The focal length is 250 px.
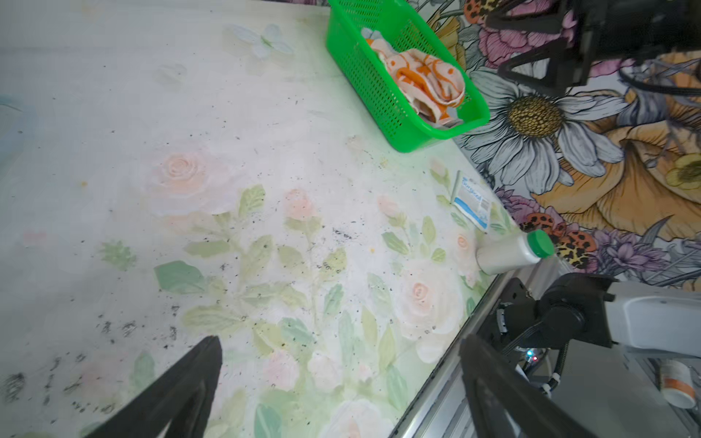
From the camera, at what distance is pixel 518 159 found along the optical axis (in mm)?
594

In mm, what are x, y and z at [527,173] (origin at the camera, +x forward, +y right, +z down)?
(592, 447, -85)

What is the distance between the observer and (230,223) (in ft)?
0.994

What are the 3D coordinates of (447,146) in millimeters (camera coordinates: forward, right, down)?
(584, 251, -144)

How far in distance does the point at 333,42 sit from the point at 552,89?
15.50 inches

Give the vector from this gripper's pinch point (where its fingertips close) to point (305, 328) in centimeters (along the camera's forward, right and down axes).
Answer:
(19.4, -4.2, 7.8)

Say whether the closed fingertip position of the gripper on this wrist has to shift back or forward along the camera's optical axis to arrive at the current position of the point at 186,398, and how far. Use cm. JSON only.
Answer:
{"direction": "back", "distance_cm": 1.8}

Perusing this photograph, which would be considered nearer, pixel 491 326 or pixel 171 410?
pixel 171 410

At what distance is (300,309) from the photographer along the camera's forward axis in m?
0.295

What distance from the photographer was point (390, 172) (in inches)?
18.25

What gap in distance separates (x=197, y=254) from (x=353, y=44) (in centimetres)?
42.2

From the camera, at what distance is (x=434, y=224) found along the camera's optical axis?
45.4 cm

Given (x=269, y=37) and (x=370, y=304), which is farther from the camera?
(x=269, y=37)

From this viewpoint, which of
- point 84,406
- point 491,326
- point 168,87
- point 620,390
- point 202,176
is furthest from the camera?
point 620,390

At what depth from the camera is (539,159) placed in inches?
22.24

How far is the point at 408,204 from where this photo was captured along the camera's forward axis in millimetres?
447

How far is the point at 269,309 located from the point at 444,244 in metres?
0.317

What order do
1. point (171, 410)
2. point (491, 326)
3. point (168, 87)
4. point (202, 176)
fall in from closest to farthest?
point (171, 410), point (202, 176), point (168, 87), point (491, 326)

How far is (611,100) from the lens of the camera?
0.455 m

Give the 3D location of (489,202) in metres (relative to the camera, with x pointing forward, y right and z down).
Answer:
(0.549, 0.330, -0.018)

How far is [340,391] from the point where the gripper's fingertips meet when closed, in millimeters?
229

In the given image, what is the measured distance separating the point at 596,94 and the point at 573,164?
0.424 feet

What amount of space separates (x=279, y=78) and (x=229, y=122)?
144mm

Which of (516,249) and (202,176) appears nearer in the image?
(202,176)

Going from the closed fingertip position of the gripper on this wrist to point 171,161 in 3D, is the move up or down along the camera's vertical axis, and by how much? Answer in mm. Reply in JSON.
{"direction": "up", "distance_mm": 108}

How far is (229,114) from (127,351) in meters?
0.295

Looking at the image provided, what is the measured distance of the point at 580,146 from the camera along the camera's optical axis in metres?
0.507
